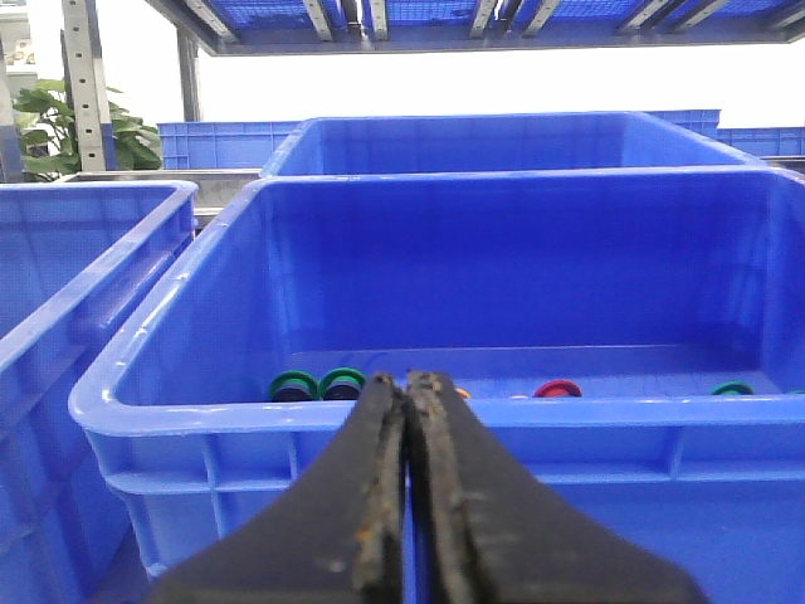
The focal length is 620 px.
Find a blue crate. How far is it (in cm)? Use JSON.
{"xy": [549, 141], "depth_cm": 81.0}
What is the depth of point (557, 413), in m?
0.210
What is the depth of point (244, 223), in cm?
42.8
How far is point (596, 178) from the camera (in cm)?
49.1
